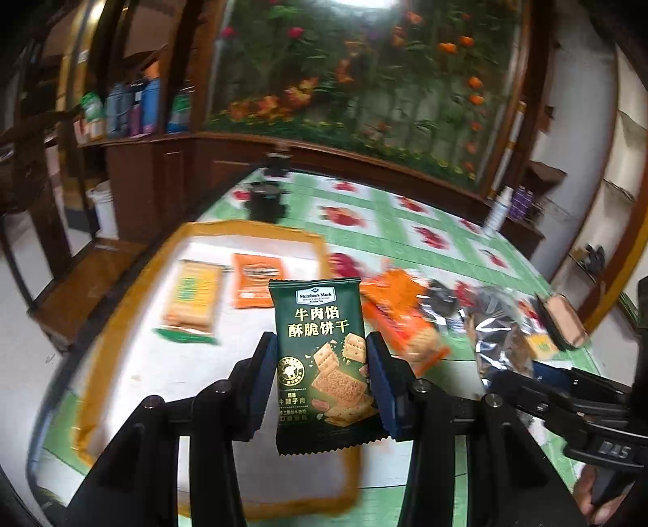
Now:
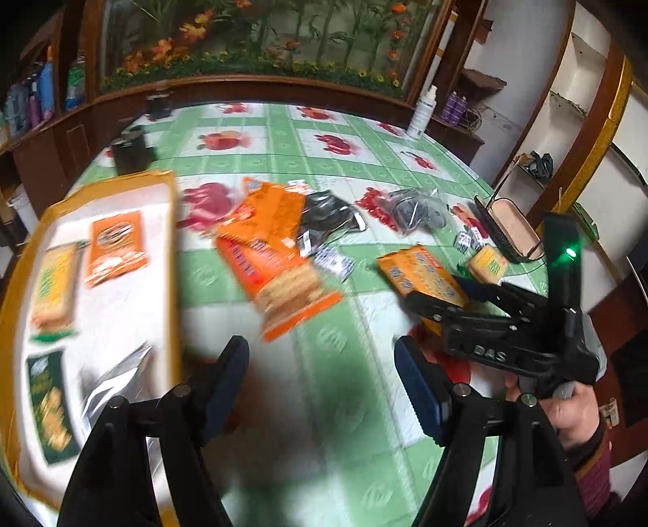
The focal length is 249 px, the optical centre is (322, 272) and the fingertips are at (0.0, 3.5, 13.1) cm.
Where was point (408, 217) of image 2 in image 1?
[486, 306]
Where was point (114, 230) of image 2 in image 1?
[259, 268]
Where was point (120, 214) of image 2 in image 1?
[263, 256]
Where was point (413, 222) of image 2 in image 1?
[490, 311]
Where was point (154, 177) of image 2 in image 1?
[302, 235]
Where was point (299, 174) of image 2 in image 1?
[405, 261]
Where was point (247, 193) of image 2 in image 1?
[386, 273]
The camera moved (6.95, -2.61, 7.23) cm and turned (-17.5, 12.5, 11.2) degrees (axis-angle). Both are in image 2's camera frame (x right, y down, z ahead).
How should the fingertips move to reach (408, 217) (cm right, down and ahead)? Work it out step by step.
Same point in image 1: (486, 306)
Lens distortion: too large to triangulate
Depth by eye ≈ 27.9 cm
Right of the camera ≈ 10.3 cm
Down from the camera ≈ -6.6 cm
From the fingertips = (right, down, depth) − fingertips = (10.3, -6.6, 27.9) − (0.0, 3.5, 13.1) = (10.3, -10.1, 14.8) cm
If I closed now, would that point be between the fingertips? no
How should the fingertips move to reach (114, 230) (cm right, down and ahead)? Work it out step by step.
Same point in image 1: (259, 268)
Lens distortion: too large to triangulate
Depth by eye ≈ 18.5 cm
Right of the camera ≈ -21.2 cm
Down from the camera ≈ -4.3 cm
From the fingertips = (right, down, depth) − fingertips = (-21.2, -4.3, 18.5) − (0.0, 3.5, 13.1) = (-21.2, -7.8, 5.4) cm
If I closed now, would that point be between the fingertips? no
